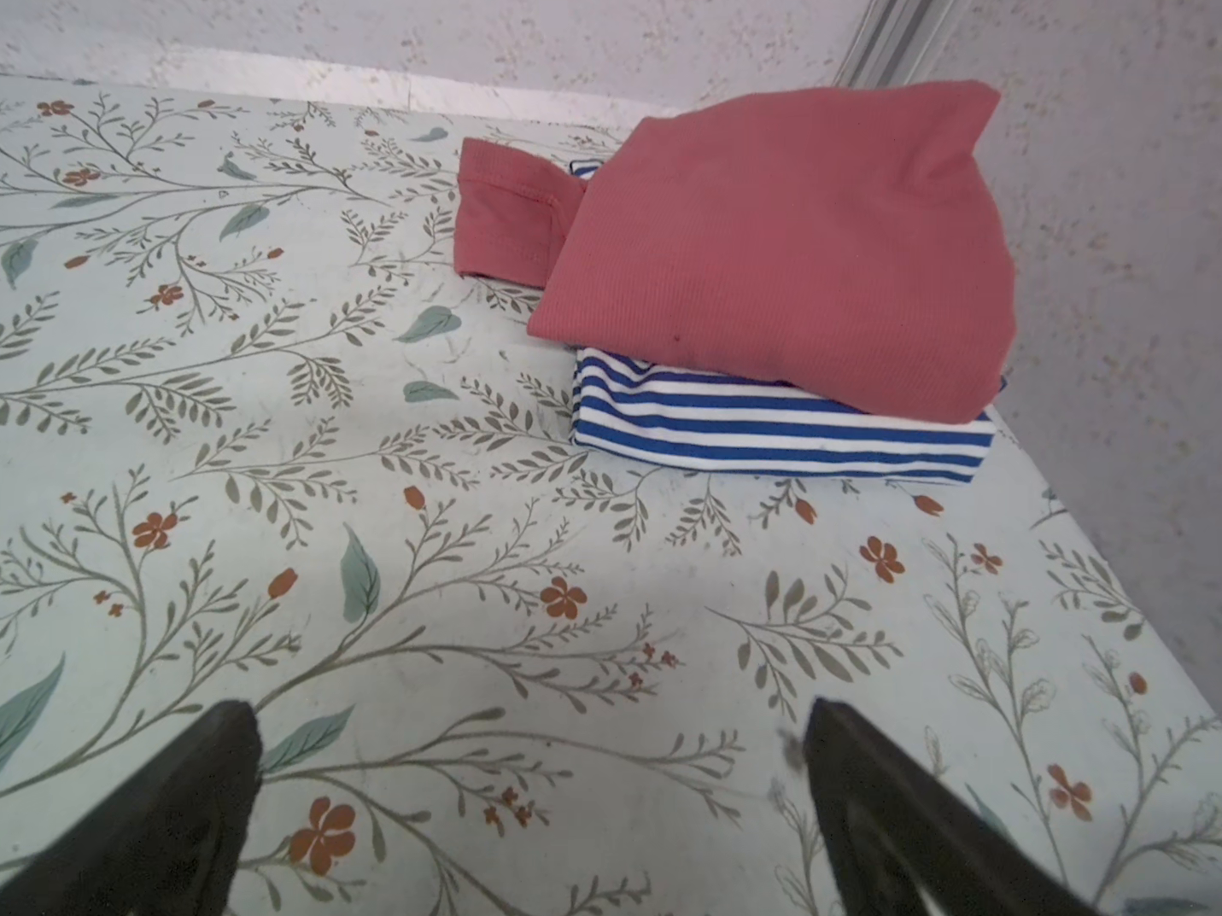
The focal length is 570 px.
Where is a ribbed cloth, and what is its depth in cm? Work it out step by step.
Location: (657, 413)
Opposite edges: (574, 398), (980, 465)
Span in pixels = √((980 − 574)² + (465 − 398)²) = 411 px
Physical span ≈ 16.6 cm
Distance = focal length × physical span ÷ span in pixels = 570 × 16.6 ÷ 411 = 23.0 cm
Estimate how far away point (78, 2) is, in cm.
36.7
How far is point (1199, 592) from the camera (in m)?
0.258
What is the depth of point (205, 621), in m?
0.177
